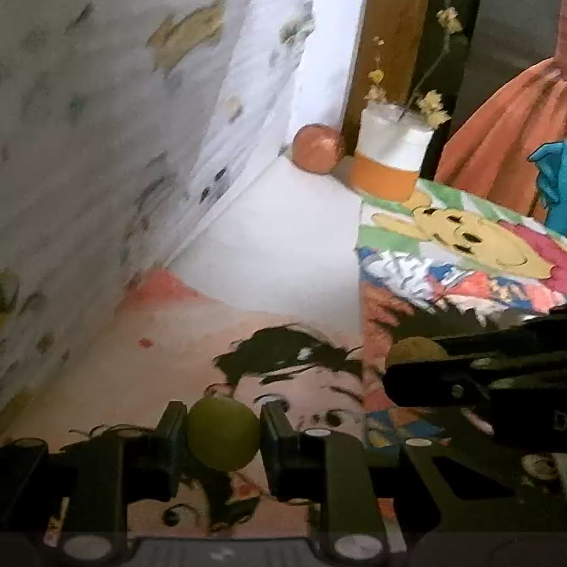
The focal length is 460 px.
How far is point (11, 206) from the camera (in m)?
0.110
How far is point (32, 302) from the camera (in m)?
0.133
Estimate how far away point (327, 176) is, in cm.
53.7
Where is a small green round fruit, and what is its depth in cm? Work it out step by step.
Location: (223, 427)
Endpoints: (223, 397), (223, 471)
Span in the image = 471 - 397 = 74 px
Real span ≈ 2.5 cm
Depth = focal length × real span / span in the image = 460 × 2.5 / 74 = 15.5 cm
